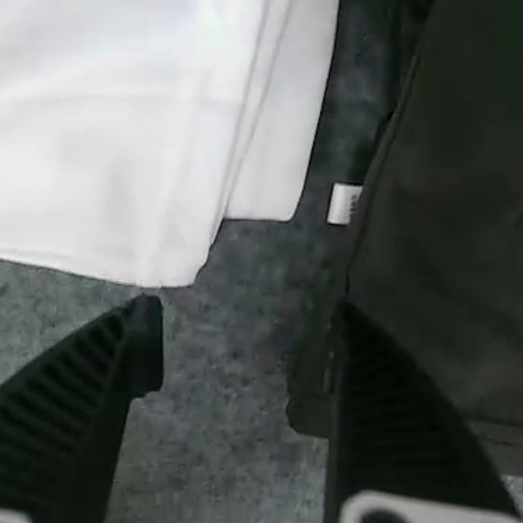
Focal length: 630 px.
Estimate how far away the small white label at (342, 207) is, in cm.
18.9
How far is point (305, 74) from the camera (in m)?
0.187
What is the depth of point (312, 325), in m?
0.224
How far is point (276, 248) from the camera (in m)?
0.212
